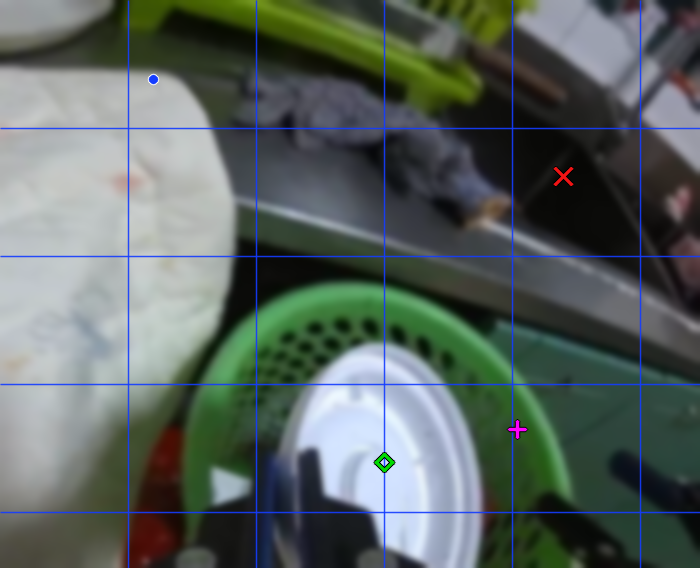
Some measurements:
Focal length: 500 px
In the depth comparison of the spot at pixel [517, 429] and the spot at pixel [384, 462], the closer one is the spot at pixel [384, 462].
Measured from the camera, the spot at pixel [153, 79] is 28.5 cm away.
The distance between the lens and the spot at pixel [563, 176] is 85.4 cm.
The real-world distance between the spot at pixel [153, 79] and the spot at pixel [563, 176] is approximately 77.7 cm.
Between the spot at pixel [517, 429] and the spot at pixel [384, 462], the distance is 24.5 cm.
